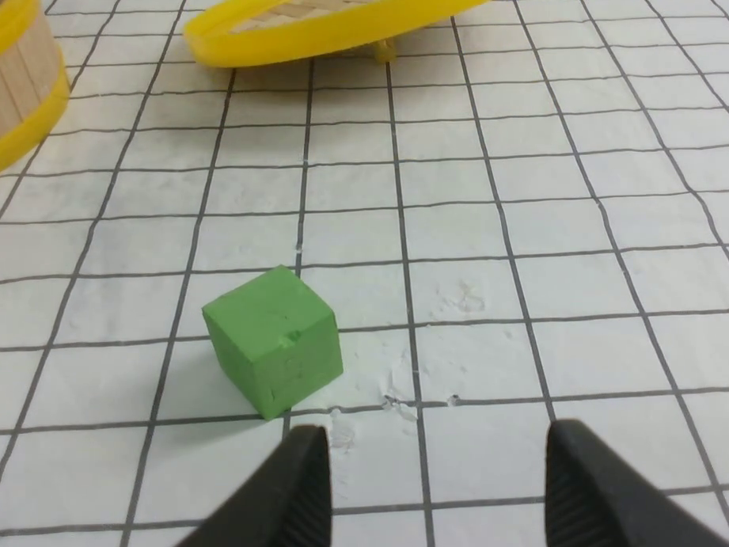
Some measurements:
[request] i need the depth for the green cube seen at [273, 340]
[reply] 24.0 centimeters
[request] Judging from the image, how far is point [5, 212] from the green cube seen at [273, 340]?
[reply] 19.4 centimeters
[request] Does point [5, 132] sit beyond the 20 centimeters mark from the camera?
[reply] Yes
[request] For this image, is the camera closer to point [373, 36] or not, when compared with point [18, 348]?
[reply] No
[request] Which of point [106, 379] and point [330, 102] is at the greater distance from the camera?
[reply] Point [330, 102]
